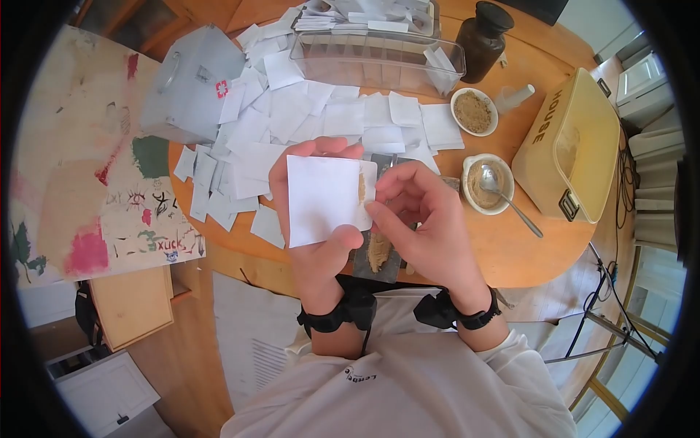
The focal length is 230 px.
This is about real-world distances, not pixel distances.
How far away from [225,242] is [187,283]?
1211 mm

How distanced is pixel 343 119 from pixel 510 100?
0.29 meters

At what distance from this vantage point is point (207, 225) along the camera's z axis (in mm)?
419

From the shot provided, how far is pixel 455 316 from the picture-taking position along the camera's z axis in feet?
0.74

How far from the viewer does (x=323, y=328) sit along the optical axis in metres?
0.26

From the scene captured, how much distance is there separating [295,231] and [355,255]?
0.15 meters

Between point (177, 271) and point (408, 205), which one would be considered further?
point (177, 271)

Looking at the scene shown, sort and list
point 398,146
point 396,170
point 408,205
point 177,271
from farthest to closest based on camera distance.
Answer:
point 177,271 → point 398,146 → point 408,205 → point 396,170

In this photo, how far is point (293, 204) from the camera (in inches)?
5.93

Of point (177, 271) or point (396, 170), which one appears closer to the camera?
point (396, 170)

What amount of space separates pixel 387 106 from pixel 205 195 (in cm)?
40.5

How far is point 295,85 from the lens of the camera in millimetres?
354

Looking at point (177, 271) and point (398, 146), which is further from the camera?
point (177, 271)

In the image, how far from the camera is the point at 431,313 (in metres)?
0.23

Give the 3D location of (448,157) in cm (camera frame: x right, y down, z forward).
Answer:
(17.1, -9.3, 35.4)

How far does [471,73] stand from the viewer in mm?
312

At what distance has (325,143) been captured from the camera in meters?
0.17

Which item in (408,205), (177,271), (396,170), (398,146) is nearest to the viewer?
(396,170)

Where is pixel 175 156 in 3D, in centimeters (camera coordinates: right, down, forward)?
(-44.2, -14.1, 43.0)

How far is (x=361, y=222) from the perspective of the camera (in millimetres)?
211

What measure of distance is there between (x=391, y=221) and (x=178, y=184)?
1.716 ft

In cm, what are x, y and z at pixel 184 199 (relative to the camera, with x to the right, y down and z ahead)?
(-39.5, -3.0, 43.2)

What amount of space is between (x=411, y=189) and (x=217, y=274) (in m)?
1.31
